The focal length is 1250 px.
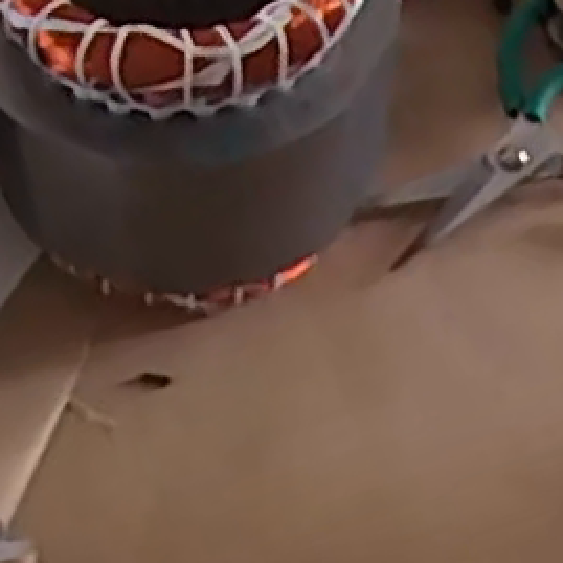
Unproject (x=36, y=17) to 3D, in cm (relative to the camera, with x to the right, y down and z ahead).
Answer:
(-7.9, -8.5, 39.5)

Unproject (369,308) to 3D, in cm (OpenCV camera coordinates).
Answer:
(3.4, 1.0, 49.3)

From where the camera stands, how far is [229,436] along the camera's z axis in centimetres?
46.5

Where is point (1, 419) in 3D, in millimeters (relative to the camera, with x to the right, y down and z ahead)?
(-104, 51, 460)

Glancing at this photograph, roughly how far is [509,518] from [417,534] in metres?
0.03

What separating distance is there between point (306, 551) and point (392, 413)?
63 millimetres

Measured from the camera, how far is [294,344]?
486 mm

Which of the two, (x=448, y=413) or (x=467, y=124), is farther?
(x=467, y=124)

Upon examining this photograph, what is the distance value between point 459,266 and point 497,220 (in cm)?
3.0

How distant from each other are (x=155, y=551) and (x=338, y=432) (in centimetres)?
8.1

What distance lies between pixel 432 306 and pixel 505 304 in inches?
1.08

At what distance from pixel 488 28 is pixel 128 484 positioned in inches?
10.86

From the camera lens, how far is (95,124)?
421mm

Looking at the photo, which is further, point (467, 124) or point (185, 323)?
point (467, 124)

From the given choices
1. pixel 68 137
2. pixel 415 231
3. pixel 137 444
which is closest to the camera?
pixel 68 137

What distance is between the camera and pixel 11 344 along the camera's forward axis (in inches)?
18.86

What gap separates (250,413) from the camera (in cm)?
47.1

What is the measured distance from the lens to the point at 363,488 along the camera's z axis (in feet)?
1.50

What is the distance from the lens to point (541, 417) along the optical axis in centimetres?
46.5

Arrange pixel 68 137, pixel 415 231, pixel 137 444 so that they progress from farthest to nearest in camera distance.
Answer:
pixel 415 231, pixel 137 444, pixel 68 137

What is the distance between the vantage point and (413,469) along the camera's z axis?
0.46m

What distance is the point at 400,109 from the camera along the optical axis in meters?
0.55
